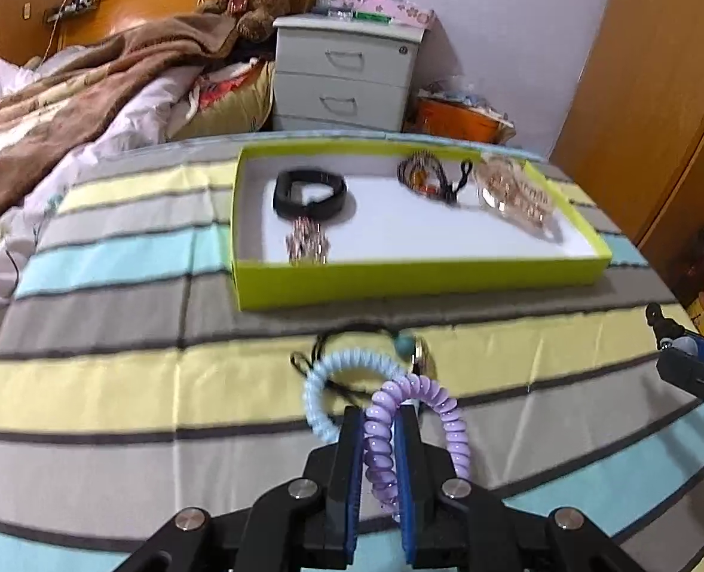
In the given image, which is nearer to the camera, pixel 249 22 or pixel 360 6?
pixel 249 22

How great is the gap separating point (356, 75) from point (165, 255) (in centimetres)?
88.9

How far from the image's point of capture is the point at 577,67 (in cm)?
105.1

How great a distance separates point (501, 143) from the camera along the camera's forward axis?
117.4 cm

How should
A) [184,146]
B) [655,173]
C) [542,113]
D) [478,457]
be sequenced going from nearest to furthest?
[478,457] < [184,146] < [655,173] < [542,113]

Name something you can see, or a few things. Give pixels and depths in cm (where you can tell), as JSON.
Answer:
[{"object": "purple coil hair tie", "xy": [413, 419]}, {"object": "green tray", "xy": [419, 281], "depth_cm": 21.4}]

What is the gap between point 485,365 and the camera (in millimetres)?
195

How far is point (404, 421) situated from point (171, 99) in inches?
31.71

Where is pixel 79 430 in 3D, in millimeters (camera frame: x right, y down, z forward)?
(-140, 68, 137)

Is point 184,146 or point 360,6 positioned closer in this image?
point 184,146

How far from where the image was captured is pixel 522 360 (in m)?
0.20

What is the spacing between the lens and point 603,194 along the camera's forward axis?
0.84 m

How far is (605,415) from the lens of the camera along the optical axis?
17.6 centimetres

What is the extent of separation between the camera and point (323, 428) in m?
0.15

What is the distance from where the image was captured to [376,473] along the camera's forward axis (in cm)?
10.9

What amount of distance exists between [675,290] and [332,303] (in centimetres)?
95.5

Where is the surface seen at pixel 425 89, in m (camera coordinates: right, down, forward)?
(0.265, -0.753, 1.234)

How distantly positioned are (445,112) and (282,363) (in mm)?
1202
